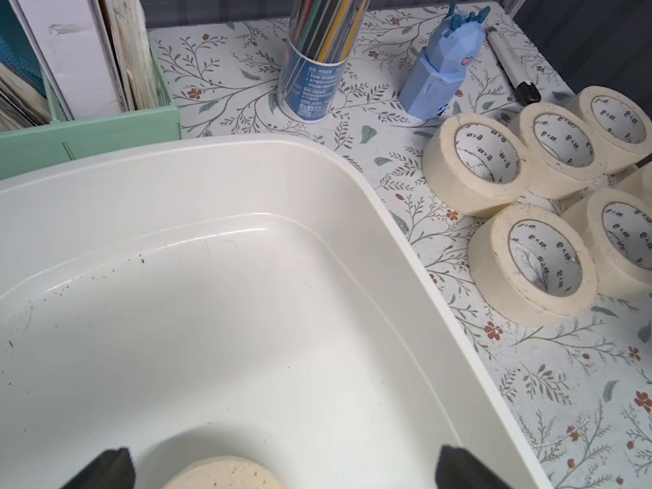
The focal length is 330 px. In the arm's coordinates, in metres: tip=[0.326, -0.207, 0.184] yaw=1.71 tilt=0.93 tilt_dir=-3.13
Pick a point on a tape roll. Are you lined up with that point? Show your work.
Tape roll: pixel (224, 478)
Spot straight below the gripper: (245, 456)
Gap right in the picture ≈ -0.013 m
Gap up in the picture ≈ -0.010 m
Picture right, in the arm's axes = (cos(yaw), sin(yaw)) = (cos(1.71), sin(1.71)) = (-0.139, 0.990)
Picture up, in the arm's axes = (-sin(yaw), cos(yaw)) = (-0.990, -0.139)
Move = gap right × picture right + gap up × picture up = -0.013 × (-0.139, 0.990) + (-0.010) × (-0.990, -0.139) = (0.012, -0.011) m
Target = tip + move = (0.326, -0.207) + (0.012, -0.011) = (0.338, -0.218) m
Distance to move = √(0.012² + (-0.011)²) = 0.016 m
Lined up (within 0.02 m)? 0.016 < 0.02, so yes
